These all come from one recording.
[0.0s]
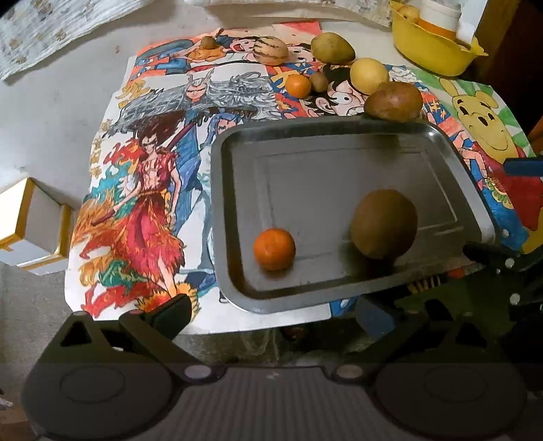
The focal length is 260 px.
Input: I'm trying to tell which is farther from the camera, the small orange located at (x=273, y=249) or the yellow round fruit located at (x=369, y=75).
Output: The yellow round fruit
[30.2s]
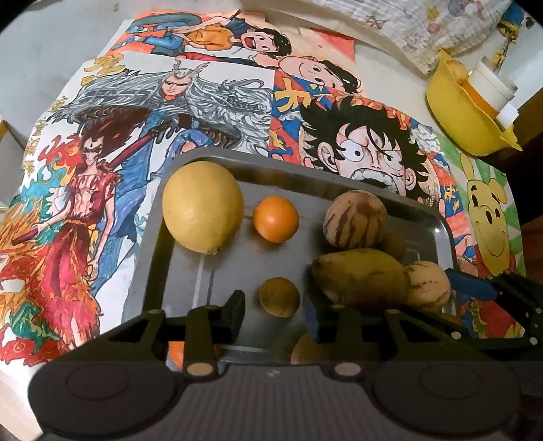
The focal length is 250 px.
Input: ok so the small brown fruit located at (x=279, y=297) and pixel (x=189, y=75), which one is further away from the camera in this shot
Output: Pixel (x=189, y=75)
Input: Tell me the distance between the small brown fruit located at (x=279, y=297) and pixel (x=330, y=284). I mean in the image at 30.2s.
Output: 3.7 centimetres
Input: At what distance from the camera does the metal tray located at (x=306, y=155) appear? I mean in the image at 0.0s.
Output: 27.5 centimetres
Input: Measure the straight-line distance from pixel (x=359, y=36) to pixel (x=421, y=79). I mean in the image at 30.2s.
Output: 16.5 centimetres
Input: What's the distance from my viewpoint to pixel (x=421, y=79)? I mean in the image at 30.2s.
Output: 37.1 centimetres
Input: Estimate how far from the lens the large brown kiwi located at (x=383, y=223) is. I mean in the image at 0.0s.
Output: 18.4 centimetres
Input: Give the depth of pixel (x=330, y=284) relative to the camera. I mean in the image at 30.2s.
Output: 17.2 centimetres
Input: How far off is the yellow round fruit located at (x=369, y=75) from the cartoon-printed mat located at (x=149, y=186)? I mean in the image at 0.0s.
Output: 30.7 centimetres
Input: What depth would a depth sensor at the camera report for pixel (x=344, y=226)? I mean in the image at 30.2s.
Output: 17.9 centimetres
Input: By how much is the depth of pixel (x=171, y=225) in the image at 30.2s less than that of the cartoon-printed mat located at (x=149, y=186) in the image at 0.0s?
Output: 11.6 centimetres
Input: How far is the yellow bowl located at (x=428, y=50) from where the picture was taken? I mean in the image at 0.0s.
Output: 32.6 centimetres
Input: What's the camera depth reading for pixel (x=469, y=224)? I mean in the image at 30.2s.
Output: 27.6 centimetres
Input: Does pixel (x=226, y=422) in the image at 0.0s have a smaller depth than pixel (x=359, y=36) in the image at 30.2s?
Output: Yes
